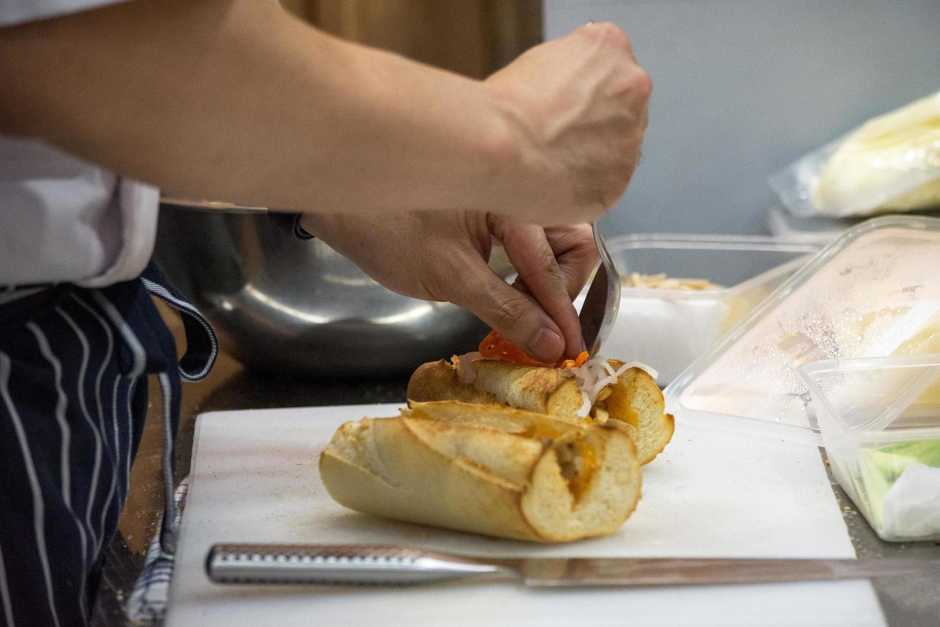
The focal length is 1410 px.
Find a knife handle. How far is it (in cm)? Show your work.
Position in the image: (341, 564)
Endpoints: (206, 561), (516, 572)
Size in the image = √((516 - 206)² + (572 - 561)²) = 310 px
Physical size ≈ 12.8 cm
Depth = focal length · physical size / size in the image = 1410 · 12.8 / 310 = 58.2 cm
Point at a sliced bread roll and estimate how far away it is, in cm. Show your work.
Position in the image: (486, 472)
Endpoints: (320, 458), (638, 483)
Size in the image = √((638 - 320)² + (483 - 458)²) = 319 px
Physical size ≈ 13.9 cm
Depth = focal length · physical size / size in the image = 1410 · 13.9 / 319 = 61.4 cm
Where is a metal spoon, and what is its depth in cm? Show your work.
Position in the image: (601, 300)
Endpoints: (593, 356), (596, 222)
Size in the image = √((596 - 593)² + (356 - 222)²) = 134 px
Physical size ≈ 6.9 cm
Depth = focal length · physical size / size in the image = 1410 · 6.9 / 134 = 72.6 cm
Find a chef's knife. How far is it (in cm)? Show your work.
Position in the image: (527, 567)
Endpoints: (206, 561), (939, 572)
Size in the image = √((939 - 206)² + (572 - 561)²) = 733 px
Physical size ≈ 30.5 cm
Depth = focal length · physical size / size in the image = 1410 · 30.5 / 733 = 58.7 cm
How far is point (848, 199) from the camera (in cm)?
116.6
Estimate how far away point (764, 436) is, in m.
0.741
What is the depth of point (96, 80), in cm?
49.8
